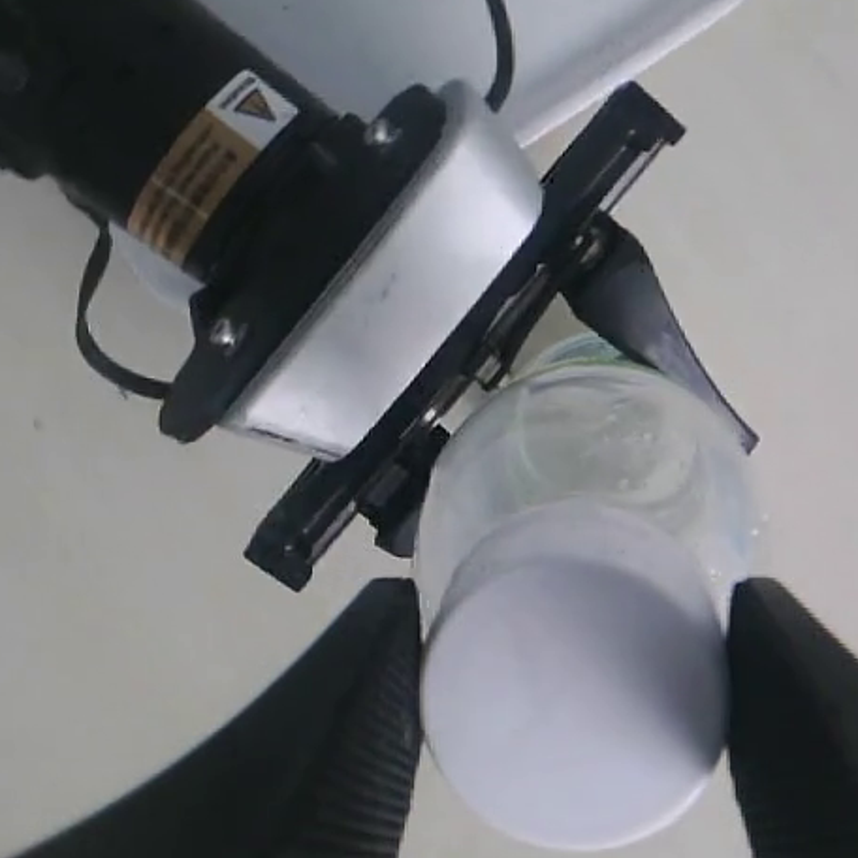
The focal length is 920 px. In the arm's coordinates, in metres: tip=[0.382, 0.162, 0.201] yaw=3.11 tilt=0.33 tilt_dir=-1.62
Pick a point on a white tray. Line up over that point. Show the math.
White tray: at (597, 21)
Going straight down, the gripper lands at: (555, 464)
Offset right in the picture ≈ 0.012 m
Offset up in the picture ≈ 0.164 m
Picture right, in the arm's axes = (cos(yaw), sin(yaw)) = (cos(3.11), sin(3.11)) = (-1.000, 0.032)
Picture up, in the arm's axes = (-sin(yaw), cos(yaw)) = (-0.032, -1.000)
Move = offset right × picture right + offset up × picture up = 0.012 × (-1.000, 0.032) + 0.164 × (-0.032, -1.000) = (-0.017, -0.164) m
Goal = tip + move = (0.382, 0.162) + (-0.017, -0.164) = (0.365, -0.002) m
Length of the move = √((-0.017)² + (-0.164)²) = 0.165 m
Lined up already (within 0.02 m)? 0.165 ≥ 0.02, so no
